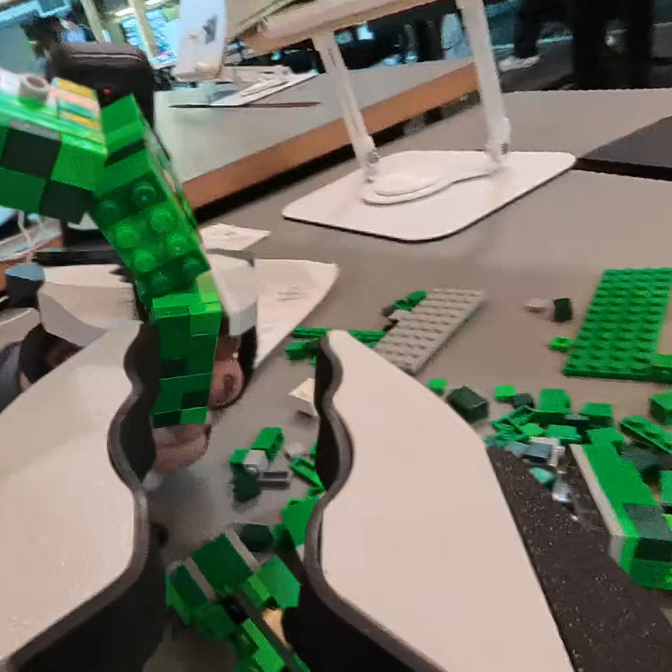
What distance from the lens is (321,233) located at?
0.55 m

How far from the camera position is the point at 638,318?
317 millimetres

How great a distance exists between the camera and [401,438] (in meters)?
0.10

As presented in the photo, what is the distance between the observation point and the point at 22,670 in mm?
55

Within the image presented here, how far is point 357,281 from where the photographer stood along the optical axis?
442mm

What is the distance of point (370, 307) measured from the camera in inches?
15.88

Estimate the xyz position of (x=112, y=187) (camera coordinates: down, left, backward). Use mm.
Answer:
(-28, 44, -112)

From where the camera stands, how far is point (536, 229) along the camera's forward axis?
0.44 meters

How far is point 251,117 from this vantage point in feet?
3.07

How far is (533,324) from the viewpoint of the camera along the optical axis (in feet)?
1.11
